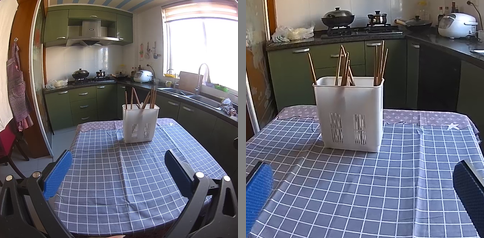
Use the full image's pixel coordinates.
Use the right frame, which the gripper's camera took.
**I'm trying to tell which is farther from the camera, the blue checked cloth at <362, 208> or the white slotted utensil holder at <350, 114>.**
The white slotted utensil holder is more distant.

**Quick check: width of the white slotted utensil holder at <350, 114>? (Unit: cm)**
Approximately 14.1 cm.

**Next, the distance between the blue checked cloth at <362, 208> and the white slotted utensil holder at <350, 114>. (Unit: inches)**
About 7.6 in.

